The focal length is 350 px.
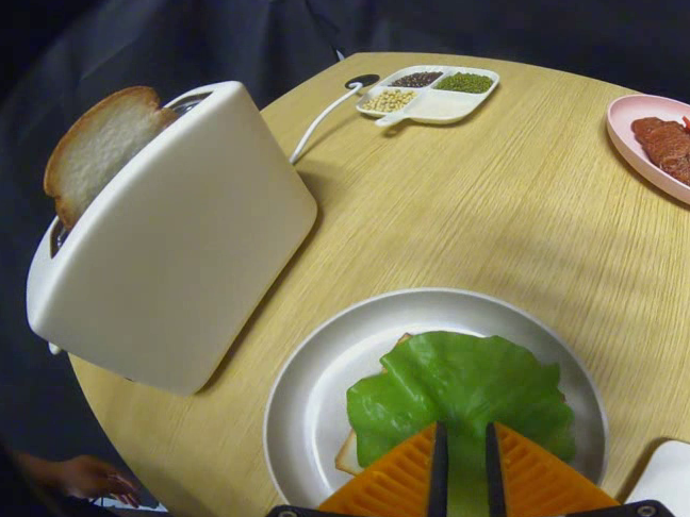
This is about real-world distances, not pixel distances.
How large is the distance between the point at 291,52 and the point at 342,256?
0.802 m

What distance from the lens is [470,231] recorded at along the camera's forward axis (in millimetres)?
261

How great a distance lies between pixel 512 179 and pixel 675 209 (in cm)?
15.6

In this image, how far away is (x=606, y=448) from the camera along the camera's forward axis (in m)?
0.112

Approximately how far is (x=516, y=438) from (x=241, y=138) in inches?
9.35

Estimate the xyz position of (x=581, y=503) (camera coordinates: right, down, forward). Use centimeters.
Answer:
(5.7, 7.8, 5.5)

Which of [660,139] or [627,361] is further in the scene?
[660,139]

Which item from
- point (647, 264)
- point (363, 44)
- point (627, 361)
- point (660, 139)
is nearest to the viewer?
point (627, 361)

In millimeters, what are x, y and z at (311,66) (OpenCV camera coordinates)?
(-143, -590, 820)

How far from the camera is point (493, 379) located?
146 millimetres

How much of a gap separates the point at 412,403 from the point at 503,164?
0.257 m

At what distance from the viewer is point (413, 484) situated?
0.087m

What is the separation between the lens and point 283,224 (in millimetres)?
274

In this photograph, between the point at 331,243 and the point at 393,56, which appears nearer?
the point at 331,243

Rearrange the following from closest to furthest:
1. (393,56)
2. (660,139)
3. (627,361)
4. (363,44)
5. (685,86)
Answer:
(627,361) < (660,139) < (685,86) < (393,56) < (363,44)

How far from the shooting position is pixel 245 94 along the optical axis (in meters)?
0.197

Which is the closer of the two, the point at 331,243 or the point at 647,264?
the point at 647,264

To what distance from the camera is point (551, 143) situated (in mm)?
291

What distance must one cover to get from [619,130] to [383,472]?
39.9 cm

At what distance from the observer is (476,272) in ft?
0.779

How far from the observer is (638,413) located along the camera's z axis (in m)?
0.136

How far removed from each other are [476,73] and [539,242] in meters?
0.325

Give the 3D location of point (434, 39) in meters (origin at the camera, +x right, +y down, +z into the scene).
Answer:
(0.147, -0.591, 0.648)
